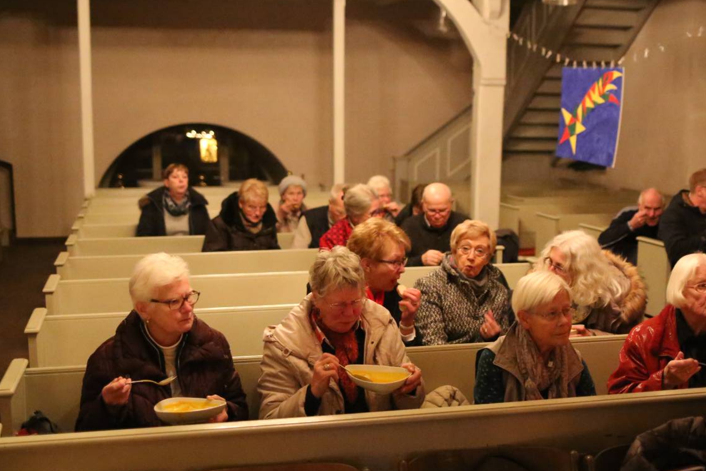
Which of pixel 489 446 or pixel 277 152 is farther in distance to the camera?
pixel 277 152

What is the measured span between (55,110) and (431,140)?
4.45 m

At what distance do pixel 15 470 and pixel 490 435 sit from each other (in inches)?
50.7

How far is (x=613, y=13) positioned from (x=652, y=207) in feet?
14.1

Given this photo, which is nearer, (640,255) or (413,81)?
(640,255)

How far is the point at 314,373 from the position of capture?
268cm

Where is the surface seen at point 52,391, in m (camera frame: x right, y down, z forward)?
(-1.06, 0.55, 3.27)

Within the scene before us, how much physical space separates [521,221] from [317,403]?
578 cm

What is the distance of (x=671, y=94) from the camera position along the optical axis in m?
9.20

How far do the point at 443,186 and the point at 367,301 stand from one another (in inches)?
95.1

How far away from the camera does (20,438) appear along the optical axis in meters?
2.41

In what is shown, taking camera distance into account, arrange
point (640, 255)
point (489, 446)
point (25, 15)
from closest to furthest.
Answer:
1. point (489, 446)
2. point (640, 255)
3. point (25, 15)

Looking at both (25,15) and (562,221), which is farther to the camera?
(25,15)

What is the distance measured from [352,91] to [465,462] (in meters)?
9.24

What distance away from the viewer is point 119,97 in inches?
432

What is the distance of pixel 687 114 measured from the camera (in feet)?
29.2

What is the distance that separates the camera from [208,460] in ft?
8.12

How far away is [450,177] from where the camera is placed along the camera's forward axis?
446 inches

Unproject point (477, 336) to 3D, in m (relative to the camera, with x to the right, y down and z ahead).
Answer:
(0.52, 0.42, 3.84)

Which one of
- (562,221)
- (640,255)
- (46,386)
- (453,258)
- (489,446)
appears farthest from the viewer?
(562,221)

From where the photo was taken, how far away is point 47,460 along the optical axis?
2386 millimetres

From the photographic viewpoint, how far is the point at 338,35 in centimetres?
873

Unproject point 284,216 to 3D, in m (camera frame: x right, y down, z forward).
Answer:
(-0.49, -0.14, 6.70)
